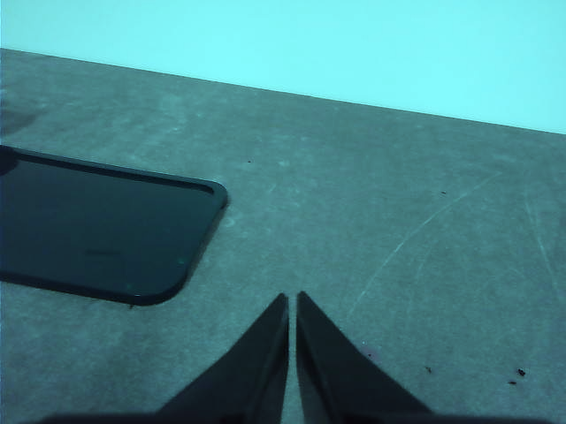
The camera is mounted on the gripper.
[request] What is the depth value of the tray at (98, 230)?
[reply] 12.6 inches.
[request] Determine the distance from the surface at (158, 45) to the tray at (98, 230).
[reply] 18.3 inches.
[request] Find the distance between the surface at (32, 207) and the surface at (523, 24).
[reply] 26.7 inches.
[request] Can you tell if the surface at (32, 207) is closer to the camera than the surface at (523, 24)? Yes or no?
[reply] Yes.
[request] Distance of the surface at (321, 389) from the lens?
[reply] 3.1 inches.
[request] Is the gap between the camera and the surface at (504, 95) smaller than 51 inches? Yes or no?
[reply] Yes.
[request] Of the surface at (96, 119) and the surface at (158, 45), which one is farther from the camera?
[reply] The surface at (158, 45).
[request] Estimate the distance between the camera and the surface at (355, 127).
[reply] 23.1 inches.
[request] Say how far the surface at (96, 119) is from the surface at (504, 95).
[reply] 24.1 inches.
